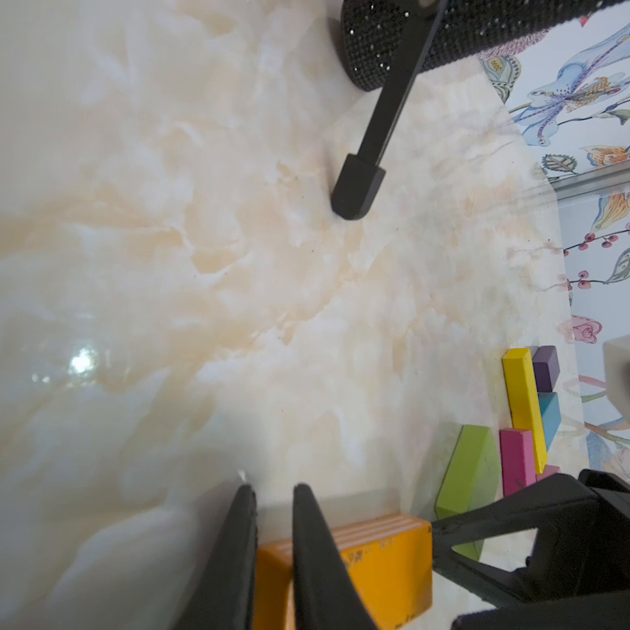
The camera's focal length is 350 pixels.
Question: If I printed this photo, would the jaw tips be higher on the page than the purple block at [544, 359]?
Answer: No

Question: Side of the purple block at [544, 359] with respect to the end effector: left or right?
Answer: Right

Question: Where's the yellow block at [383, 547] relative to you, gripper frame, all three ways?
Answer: Right 36 mm, down 31 mm, forward 9 mm

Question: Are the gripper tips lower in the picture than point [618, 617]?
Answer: No

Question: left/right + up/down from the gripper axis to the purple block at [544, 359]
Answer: Right 272 mm, down 117 mm

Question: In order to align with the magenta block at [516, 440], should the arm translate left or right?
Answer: Right

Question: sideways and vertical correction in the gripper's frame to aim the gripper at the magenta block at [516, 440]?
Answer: Right 176 mm, down 110 mm

